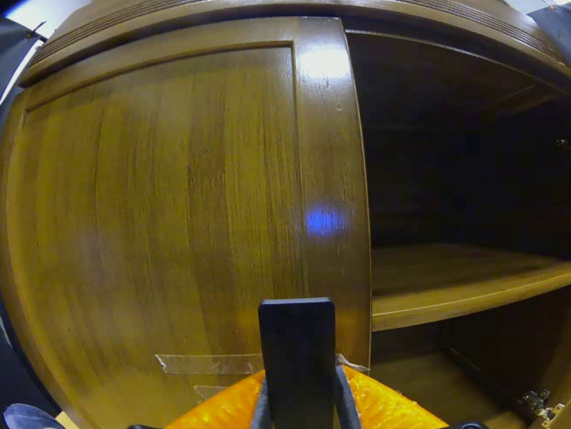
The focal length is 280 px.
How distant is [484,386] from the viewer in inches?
10.43

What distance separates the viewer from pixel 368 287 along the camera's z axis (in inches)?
4.88

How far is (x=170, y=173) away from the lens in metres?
0.129

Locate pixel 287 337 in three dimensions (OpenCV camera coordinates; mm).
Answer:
(0, 57, 104)

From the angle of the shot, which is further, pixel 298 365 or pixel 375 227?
pixel 375 227

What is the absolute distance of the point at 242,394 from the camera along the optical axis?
9.6 cm

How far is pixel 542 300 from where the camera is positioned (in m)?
0.200

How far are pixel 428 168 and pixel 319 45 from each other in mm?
396

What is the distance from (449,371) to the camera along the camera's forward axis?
0.352 m

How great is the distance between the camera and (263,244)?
0.130 meters

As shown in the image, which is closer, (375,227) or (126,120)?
(126,120)

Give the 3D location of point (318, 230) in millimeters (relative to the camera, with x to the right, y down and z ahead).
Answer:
(15, 8, 126)

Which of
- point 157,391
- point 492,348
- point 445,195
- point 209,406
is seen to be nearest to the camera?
point 209,406

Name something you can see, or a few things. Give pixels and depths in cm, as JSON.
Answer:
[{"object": "black vertical handle", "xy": [297, 356], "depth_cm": 10.3}]

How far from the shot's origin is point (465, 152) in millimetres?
368

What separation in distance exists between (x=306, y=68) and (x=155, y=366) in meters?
0.206

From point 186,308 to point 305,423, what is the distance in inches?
3.57

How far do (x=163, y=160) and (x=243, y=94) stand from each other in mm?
55
